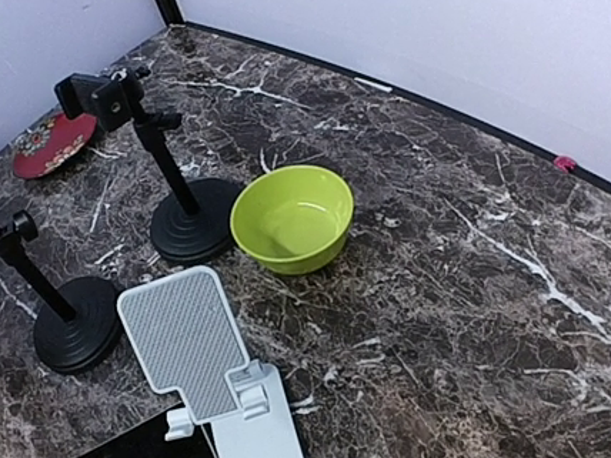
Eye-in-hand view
What depth does the camera see point (x=29, y=324) at, in millimeters? No need to be exact. Leave out the unit. 487
Which of these two is further from the camera: point (x=421, y=398), point (x=281, y=82)? point (x=281, y=82)
camera to point (x=12, y=438) distance pls
I need it in millimeters. No need to be exact. Leave out the unit. 398
point (x=179, y=136) vs point (x=588, y=418), which is further away point (x=179, y=136)
How far is point (x=179, y=136) from point (x=421, y=398), in millimeters? No need to be exact. Leave out the unit. 460
How far back from the lens is point (x=486, y=143), in millimeters? No need to be exact. Leave out the unit. 519
Could you tell me how far apart point (x=588, y=418) and point (x=29, y=324) really are, in millimeters? No need to be exact. Leave out the unit. 562
What is the true 3D distance from point (x=486, y=143) to point (x=281, y=82), in millimeters? No need to be exact. Leave out the unit. 298
